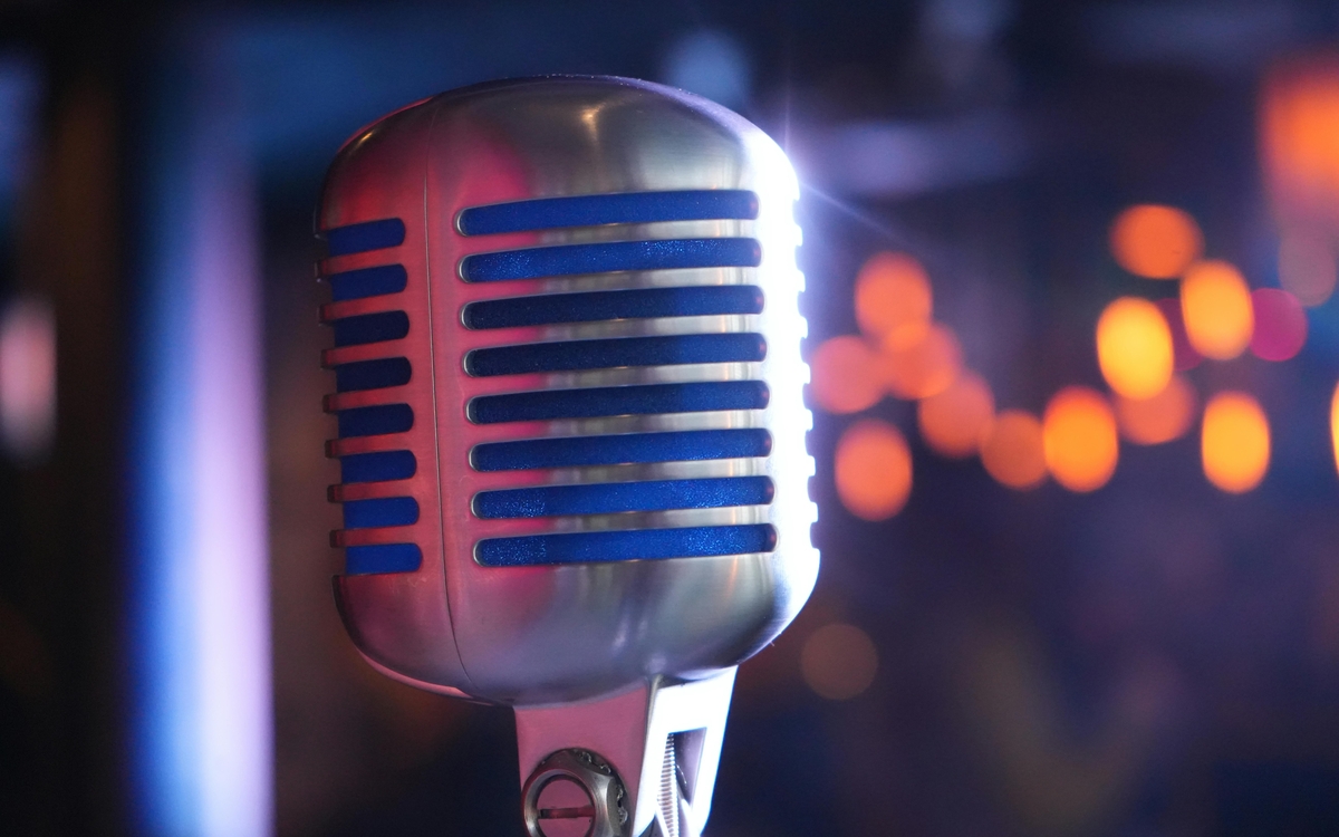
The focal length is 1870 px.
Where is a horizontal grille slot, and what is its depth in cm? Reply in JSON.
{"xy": [615, 304], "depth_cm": 32.9}
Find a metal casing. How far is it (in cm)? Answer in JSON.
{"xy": [451, 410], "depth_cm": 33.2}
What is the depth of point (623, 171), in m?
0.332
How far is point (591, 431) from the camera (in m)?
0.327
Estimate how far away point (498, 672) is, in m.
0.333
